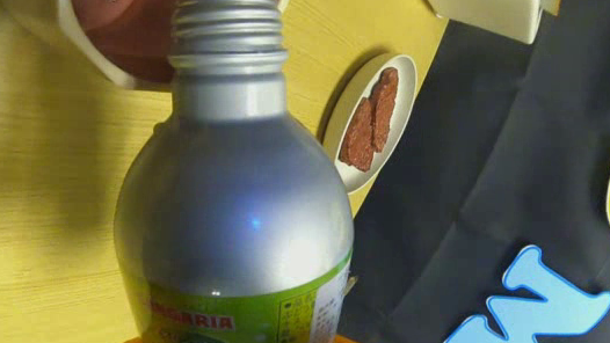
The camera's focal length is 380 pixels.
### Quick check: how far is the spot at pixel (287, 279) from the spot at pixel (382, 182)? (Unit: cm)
71.7 centimetres

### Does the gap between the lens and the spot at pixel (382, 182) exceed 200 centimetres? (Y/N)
N

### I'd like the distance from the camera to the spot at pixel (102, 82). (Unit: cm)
21.9 centimetres

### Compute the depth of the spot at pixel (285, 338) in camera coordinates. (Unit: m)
0.087 metres

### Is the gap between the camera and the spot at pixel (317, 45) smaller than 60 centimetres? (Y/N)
Y

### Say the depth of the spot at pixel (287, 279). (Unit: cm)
8.0 centimetres

